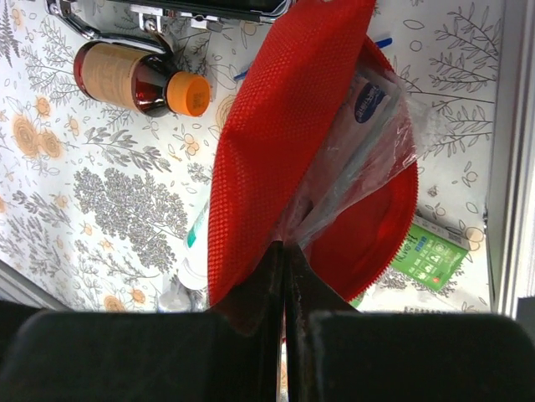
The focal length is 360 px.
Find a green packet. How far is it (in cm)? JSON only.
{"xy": [432, 253], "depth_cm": 22.1}
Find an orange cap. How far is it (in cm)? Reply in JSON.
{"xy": [188, 87], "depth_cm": 24.1}
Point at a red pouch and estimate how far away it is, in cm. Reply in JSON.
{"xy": [316, 43], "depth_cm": 9.6}
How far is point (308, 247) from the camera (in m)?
0.132
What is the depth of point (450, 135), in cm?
21.2
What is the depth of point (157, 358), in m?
0.031
